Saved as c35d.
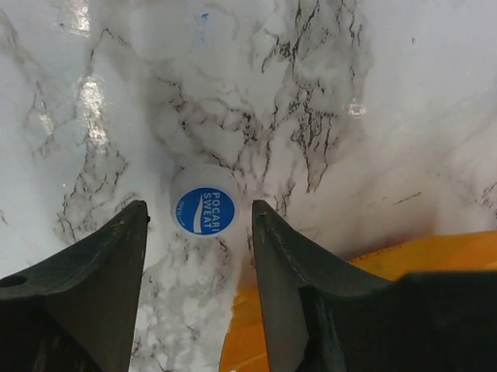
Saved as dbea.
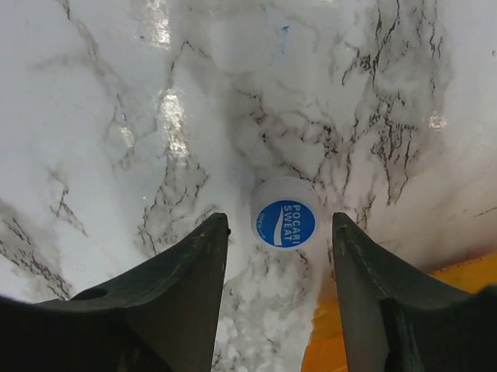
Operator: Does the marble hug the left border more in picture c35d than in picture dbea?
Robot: yes
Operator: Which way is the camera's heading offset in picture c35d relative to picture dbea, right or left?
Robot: right
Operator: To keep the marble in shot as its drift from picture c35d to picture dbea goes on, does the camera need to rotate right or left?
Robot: right
